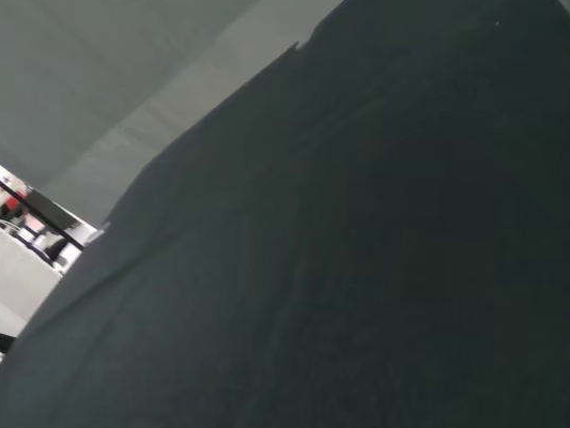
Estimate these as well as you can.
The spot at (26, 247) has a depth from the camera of 228.4 cm.
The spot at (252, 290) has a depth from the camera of 34.4 cm.
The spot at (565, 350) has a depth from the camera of 17.2 cm.
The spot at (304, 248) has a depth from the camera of 33.5 cm.
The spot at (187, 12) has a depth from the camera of 154.4 cm.
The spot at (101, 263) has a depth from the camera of 66.0 cm.
